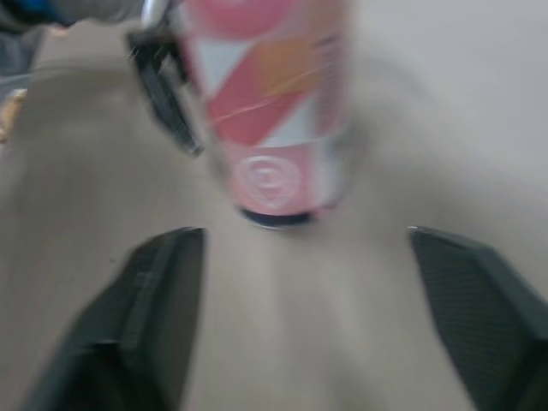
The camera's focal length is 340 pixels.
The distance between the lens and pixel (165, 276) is 6.8 cm.
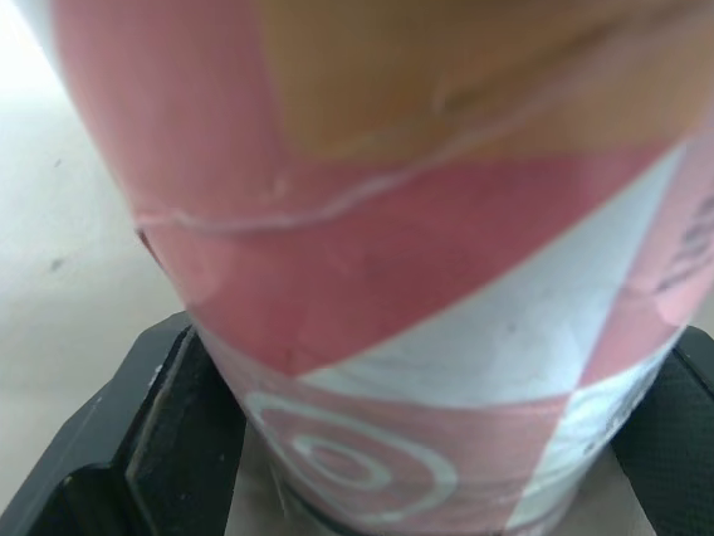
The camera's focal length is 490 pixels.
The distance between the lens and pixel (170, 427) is 6.0 cm.
